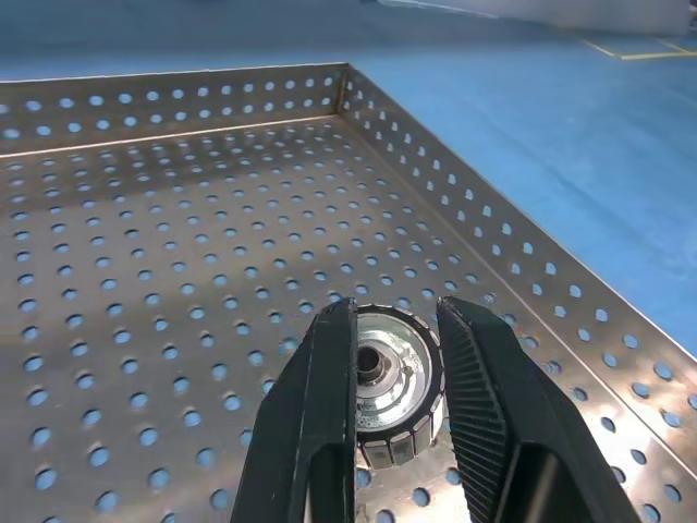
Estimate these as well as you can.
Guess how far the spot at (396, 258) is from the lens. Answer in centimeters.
23.7 cm
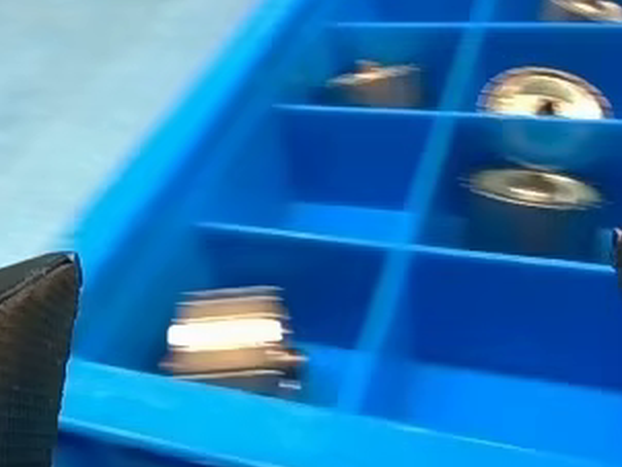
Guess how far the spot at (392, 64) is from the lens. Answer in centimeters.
26.8 cm
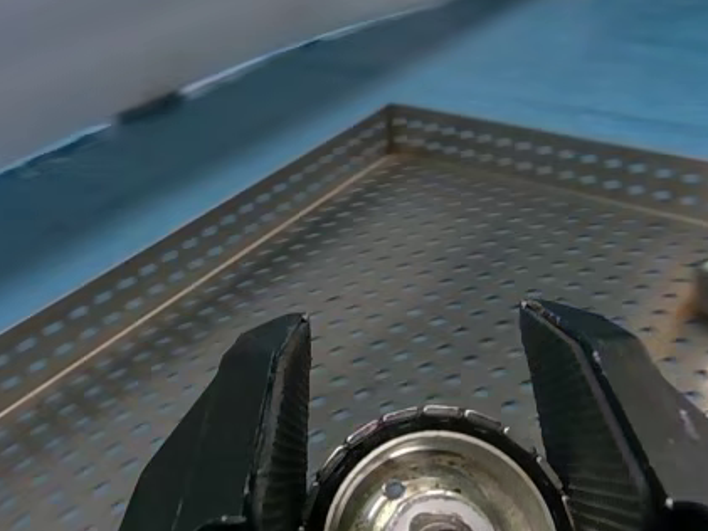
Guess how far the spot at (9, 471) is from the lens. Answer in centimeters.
32.0 cm
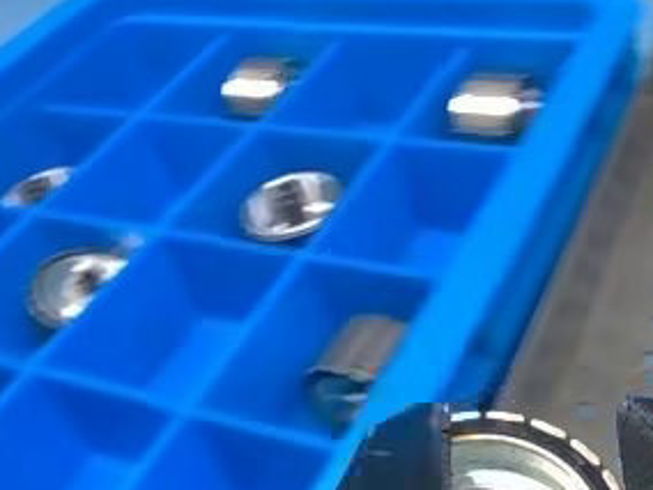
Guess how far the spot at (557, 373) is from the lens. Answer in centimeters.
25.2 cm
